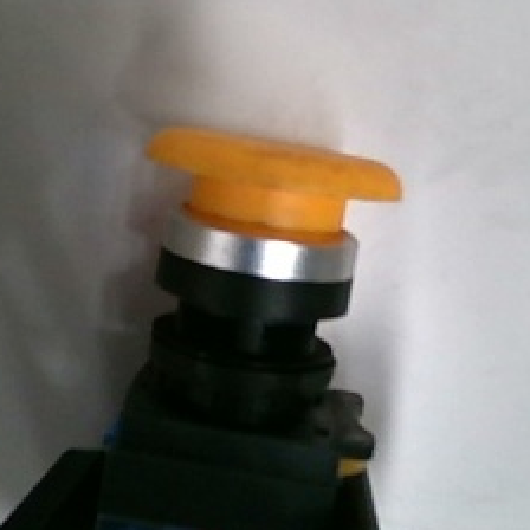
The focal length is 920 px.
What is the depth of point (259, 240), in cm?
13.4
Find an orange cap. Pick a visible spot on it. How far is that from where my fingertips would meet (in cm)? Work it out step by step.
Where the fingertips would meet: at (213, 502), depth ≈ 16.4 cm
Orange cap: at (263, 188), depth ≈ 13.6 cm
Ahead = object depth − fingertip depth = 13.6 − 16.4 = -2.8 cm
Right of the fingertips ≈ 0.9 cm
Down from the fingertips ≈ -5.7 cm
Straight-line distance = √(ahead² + right² + down²) = √((-2.8)² + 0.9² + (-5.7)²) = 6.4 cm
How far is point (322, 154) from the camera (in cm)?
14.3
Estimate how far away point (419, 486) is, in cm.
17.7
